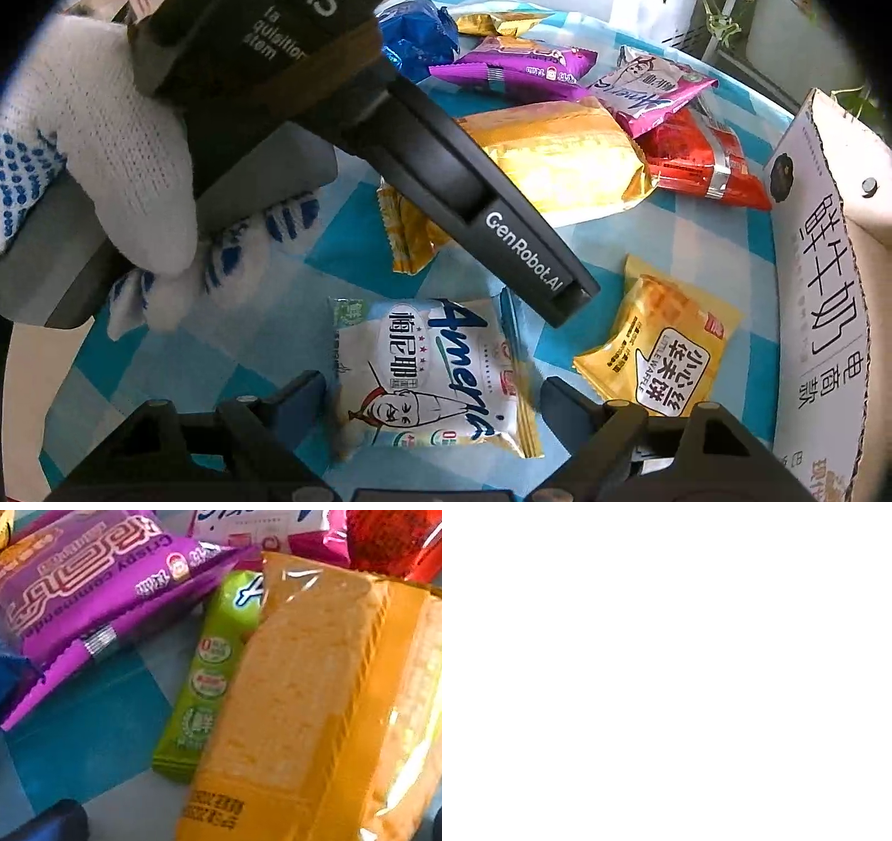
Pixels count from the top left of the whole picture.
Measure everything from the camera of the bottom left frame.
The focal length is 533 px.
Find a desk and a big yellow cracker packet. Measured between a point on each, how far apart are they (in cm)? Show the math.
Desk: pixel (140, 696), depth ≈ 17.5 cm
Big yellow cracker packet: pixel (339, 716), depth ≈ 11.0 cm
Difference across the image ≈ 5.7 cm
Depth difference = 17.5 - 11.0 = 6.5 cm
Distance = sqrt(difference across the image^2 + depth difference^2) = sqrt(5.7^2 + 6.5^2) = 8.6 cm
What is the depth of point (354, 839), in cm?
9.9
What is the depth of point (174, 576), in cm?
16.0
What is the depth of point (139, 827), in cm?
14.9
